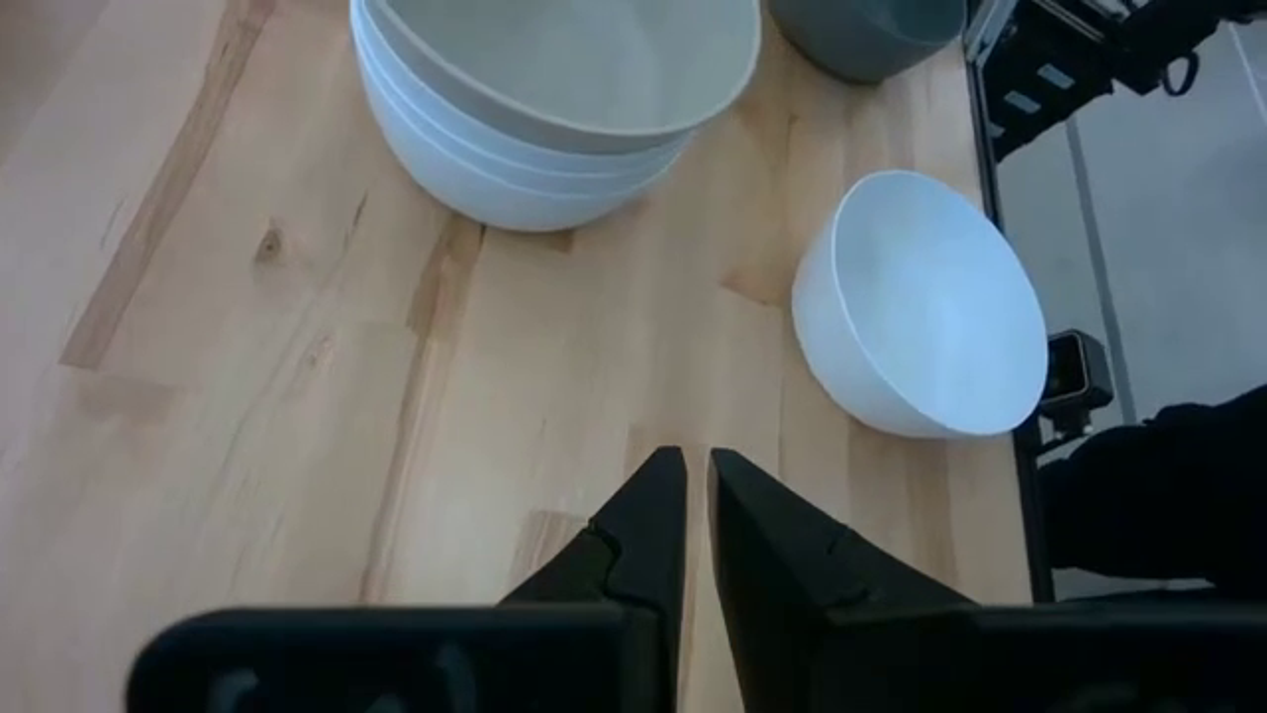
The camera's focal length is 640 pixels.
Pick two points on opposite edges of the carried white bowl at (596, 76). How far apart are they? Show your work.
True size ~ 12.5 cm
Edge pixels: (418, 77), (751, 77)
Size in the image = 751 - 418 = 333 px
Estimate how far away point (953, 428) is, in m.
0.322
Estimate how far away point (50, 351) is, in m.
0.225
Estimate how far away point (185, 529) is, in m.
0.225
